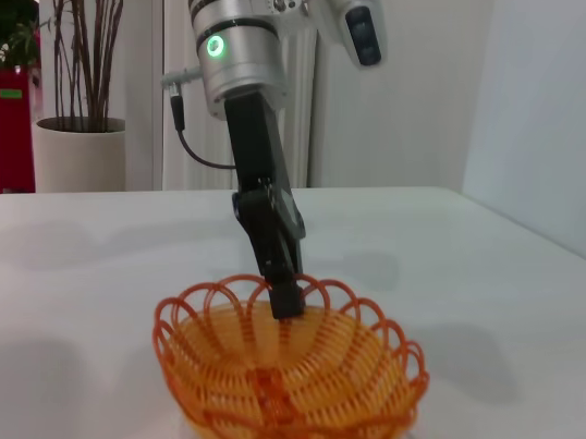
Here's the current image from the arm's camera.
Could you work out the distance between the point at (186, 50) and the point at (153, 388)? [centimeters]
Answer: 140 cm
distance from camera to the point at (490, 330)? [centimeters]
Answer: 50 cm
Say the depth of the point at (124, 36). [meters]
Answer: 1.86 m
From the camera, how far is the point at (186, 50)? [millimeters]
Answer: 1681 mm
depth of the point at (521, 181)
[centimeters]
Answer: 76 cm
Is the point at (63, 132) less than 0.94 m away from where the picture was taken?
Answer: no
